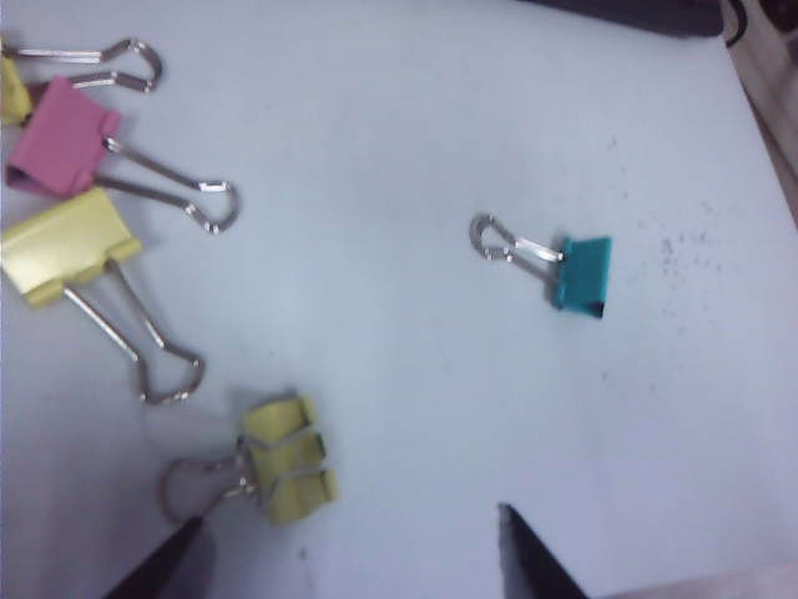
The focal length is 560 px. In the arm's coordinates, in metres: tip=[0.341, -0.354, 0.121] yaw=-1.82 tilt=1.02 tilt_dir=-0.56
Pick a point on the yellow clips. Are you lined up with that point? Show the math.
Yellow clips: pixel (289, 458)
Going straight down, the gripper lands at: (288, 536)
Gap right in the picture ≈ -0.004 m
Gap up in the picture ≈ 0.016 m
Picture right, in the arm's axes = (cos(yaw), sin(yaw)) = (cos(-1.82), sin(-1.82)) = (-0.247, -0.969)
Picture up, in the arm's axes = (-sin(yaw), cos(yaw)) = (0.969, -0.247)
Move = gap right * picture right + gap up * picture up = -0.004 * (-0.247, -0.969) + 0.016 * (0.969, -0.247) = (0.016, 0.000) m
Goal = tip + move = (0.341, -0.354) + (0.016, 0.000) = (0.357, -0.354) m
Distance to move = sqrt(0.016^2 + 0.000^2) = 0.016 m
Lined up (within 0.02 m)? 0.016 < 0.02, so yes
